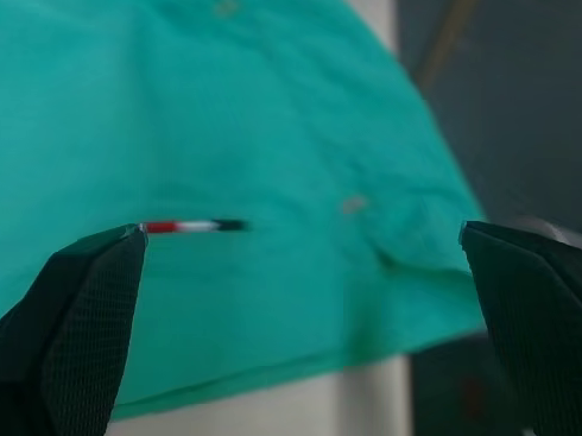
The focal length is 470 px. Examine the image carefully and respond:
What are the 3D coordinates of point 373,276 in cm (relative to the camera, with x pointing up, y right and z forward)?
(-1.8, 2.6, 15.0)

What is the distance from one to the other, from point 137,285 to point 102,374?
0.076 ft

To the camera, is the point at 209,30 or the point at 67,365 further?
the point at 209,30

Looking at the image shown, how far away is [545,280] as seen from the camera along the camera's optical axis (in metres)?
0.08

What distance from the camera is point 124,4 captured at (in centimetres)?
19.4

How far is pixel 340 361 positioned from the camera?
5.54 inches

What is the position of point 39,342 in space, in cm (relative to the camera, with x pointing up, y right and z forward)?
(-1.6, -3.2, 5.9)

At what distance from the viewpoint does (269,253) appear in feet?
0.49

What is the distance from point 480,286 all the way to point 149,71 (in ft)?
0.47

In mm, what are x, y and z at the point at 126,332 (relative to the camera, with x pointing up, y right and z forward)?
(-22, -31, 88)

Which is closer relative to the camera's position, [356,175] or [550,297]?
[550,297]

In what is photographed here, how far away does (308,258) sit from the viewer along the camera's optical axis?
0.492ft

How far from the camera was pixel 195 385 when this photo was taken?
0.412 feet

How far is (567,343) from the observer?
2.79 inches

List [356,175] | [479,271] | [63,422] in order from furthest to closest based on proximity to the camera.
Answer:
1. [356,175]
2. [479,271]
3. [63,422]

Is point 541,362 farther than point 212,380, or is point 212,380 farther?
point 212,380

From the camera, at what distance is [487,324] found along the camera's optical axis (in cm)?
9.6

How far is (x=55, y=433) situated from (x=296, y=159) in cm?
12.1

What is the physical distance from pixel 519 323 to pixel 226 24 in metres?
0.17

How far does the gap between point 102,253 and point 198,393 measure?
0.209 feet

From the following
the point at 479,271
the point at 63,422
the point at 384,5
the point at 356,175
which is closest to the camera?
the point at 63,422

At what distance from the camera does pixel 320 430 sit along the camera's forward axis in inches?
5.28
